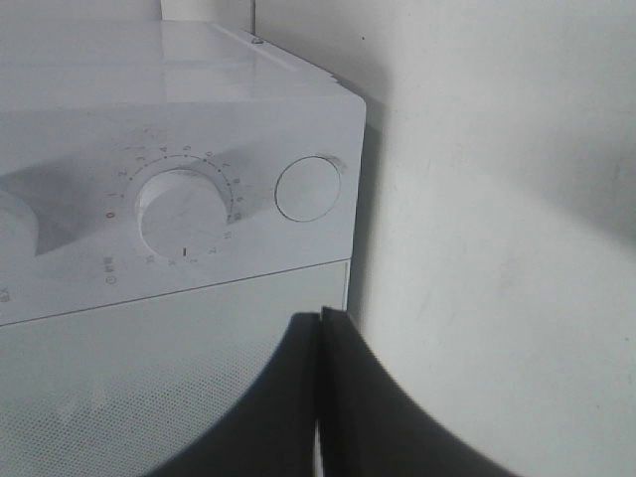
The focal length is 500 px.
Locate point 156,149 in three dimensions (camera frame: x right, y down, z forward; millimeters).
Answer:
(-68, -29, 209)

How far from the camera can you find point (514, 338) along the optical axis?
0.631 feet

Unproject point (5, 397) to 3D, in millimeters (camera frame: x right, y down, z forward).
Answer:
(-145, 83, 232)

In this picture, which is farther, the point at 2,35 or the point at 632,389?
the point at 2,35

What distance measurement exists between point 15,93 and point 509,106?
0.627ft

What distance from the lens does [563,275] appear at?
0.167 m

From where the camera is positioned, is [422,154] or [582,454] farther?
[422,154]

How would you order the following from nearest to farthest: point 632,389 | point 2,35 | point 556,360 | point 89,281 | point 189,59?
point 632,389 < point 556,360 < point 89,281 < point 189,59 < point 2,35

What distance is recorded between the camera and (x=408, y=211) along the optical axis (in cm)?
24.7

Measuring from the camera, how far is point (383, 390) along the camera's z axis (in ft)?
0.268

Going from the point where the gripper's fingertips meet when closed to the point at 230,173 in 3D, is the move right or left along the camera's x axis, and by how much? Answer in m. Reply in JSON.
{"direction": "left", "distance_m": 0.040}

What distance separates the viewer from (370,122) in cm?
27.2

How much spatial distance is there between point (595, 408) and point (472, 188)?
0.292 ft

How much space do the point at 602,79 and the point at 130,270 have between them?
0.199 metres

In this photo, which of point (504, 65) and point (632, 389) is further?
point (504, 65)

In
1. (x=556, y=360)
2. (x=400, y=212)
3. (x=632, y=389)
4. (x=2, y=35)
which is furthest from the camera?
(x=2, y=35)

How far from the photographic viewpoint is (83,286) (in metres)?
0.223

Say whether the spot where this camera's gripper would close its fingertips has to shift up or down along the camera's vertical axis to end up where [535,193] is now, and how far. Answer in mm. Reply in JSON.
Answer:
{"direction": "up", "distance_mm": 40}

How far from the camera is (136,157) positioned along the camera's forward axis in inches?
8.14

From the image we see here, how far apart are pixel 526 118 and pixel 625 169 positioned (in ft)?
0.132

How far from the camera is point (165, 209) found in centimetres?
20.4

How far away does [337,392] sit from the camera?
0.273 ft

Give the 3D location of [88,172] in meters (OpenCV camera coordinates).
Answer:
(-0.093, -0.019, 0.202)

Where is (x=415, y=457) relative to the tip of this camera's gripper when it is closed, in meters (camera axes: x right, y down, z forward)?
(0.012, -0.001, -0.058)

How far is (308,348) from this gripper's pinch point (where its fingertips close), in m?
0.025

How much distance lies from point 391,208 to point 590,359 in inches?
4.85

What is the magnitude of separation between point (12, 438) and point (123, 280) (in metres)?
0.098
